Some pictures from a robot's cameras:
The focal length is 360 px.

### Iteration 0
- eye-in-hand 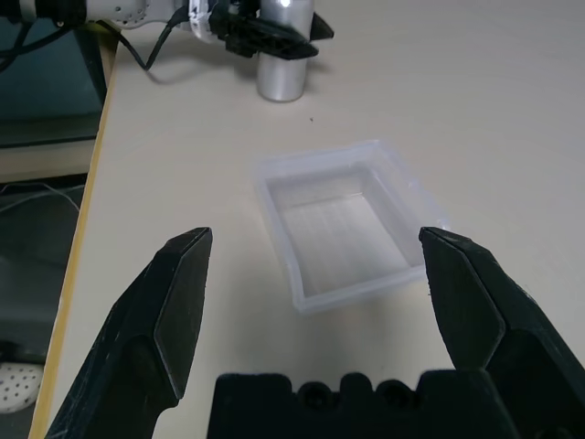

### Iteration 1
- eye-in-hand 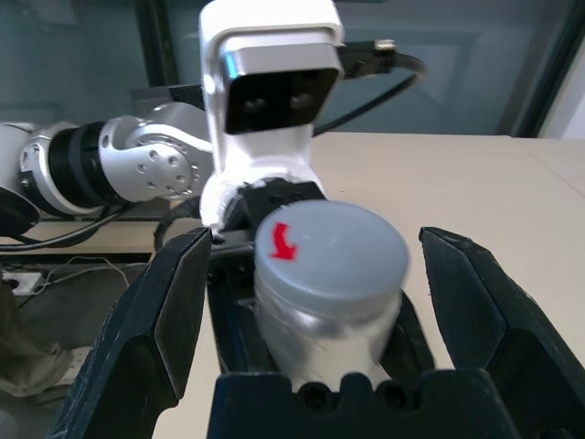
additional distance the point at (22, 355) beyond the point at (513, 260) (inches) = 19.6
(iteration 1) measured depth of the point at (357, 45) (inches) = 6.6
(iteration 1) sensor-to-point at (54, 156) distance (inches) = 9.8
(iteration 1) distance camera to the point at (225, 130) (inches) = 6.5
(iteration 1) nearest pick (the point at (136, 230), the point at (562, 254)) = point at (562, 254)
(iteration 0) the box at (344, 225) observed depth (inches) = 10.3
